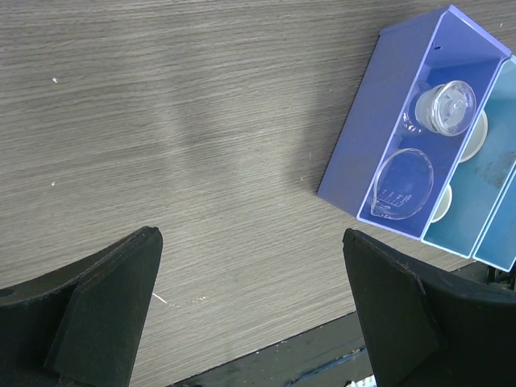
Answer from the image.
the small white cup at 477,139 lateral offset relative to the gripper ... Right by 22.8cm.
the small white cup at 477,139 forward distance from tips along the gripper's pointing direction ... 16.4cm.
